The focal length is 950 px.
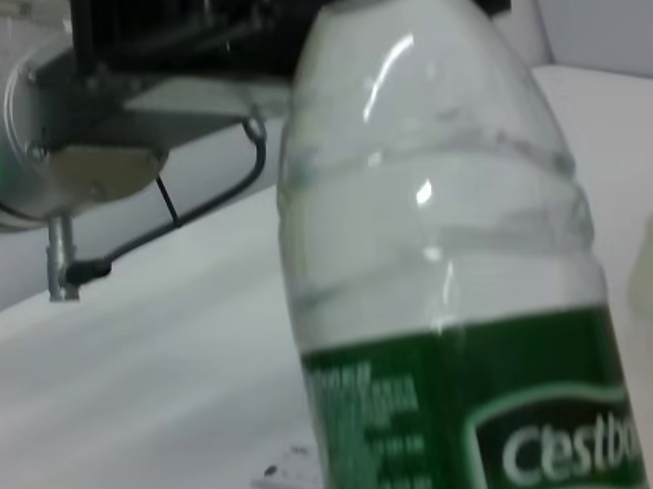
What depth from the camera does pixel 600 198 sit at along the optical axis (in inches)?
22.43

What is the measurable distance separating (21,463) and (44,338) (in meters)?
0.161

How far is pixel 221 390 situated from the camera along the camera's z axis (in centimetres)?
51.1

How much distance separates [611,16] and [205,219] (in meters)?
0.351

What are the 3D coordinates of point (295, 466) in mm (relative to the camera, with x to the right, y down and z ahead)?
(-14, 98, 422)

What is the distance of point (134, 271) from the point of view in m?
0.722

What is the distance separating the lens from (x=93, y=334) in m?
0.638

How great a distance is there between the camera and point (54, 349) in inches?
25.07

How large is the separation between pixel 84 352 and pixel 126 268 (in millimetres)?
129

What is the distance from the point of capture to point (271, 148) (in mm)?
826

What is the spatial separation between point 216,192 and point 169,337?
9.93 inches

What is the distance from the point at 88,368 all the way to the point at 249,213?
21.1 centimetres

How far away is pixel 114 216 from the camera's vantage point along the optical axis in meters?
0.797

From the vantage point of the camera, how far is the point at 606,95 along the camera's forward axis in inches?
28.44

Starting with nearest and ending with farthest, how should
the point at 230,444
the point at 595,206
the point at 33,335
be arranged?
the point at 230,444
the point at 595,206
the point at 33,335

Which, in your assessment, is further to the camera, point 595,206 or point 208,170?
point 208,170

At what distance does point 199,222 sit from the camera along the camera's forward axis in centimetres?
77.4

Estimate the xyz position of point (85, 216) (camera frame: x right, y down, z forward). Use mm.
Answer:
(-201, -24, 788)

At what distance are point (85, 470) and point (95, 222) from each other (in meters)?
0.345

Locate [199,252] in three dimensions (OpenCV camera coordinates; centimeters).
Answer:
(-9.6, 0.6, 71.1)

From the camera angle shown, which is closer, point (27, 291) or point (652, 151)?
point (652, 151)

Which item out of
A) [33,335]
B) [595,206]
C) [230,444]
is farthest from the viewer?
[33,335]

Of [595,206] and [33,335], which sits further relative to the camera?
[33,335]
